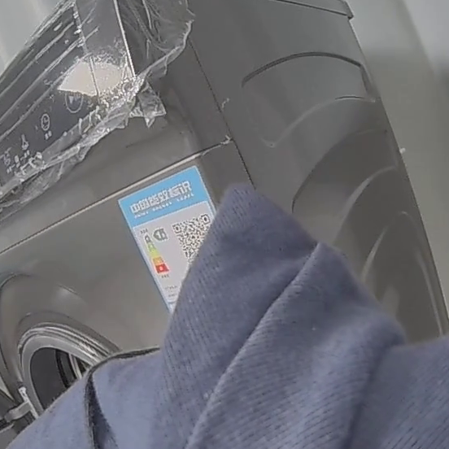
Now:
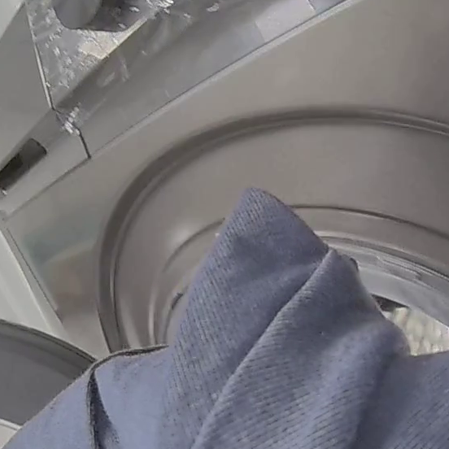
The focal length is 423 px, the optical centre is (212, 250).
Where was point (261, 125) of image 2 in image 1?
[24, 275]
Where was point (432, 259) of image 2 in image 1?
[98, 347]
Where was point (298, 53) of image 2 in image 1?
[24, 251]
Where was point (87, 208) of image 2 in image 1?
out of view
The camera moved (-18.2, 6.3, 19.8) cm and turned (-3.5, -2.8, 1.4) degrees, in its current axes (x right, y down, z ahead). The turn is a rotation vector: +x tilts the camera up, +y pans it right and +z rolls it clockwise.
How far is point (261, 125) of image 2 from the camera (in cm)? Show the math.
Same point in image 1: (24, 275)
Lens distortion: too large to triangulate
Estimated depth ≈ 19.1 cm
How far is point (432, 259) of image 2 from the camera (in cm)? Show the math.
Same point in image 1: (98, 347)
Lens distortion: too large to triangulate
Estimated depth ≈ 17.8 cm
